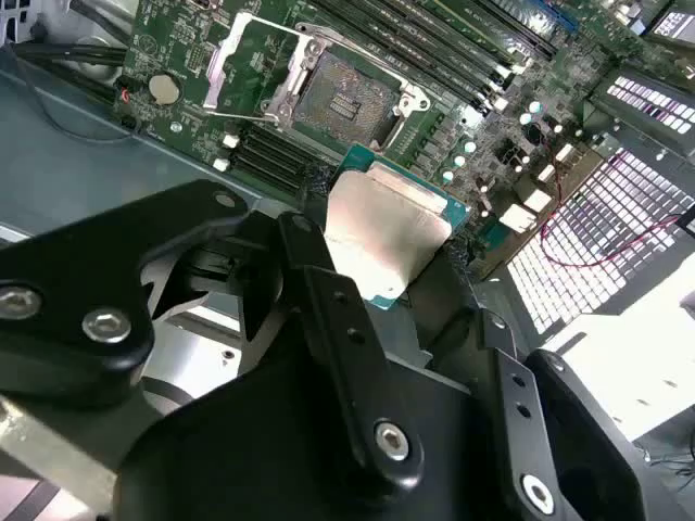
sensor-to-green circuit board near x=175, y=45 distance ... 28 cm
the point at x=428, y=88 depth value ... 29 cm
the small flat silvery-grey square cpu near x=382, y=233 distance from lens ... 15 cm
